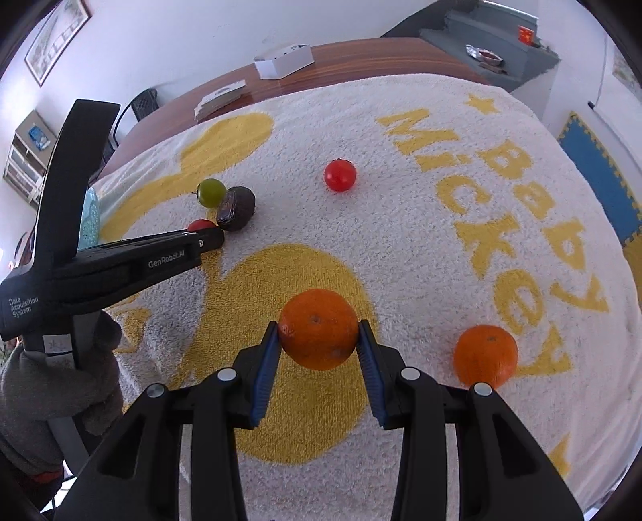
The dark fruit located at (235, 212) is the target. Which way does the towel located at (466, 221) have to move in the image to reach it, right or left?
left
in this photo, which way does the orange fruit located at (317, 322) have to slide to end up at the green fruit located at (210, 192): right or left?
left
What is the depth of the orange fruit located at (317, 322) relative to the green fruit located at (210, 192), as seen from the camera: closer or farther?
closer
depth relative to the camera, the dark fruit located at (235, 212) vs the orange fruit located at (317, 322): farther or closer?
farther
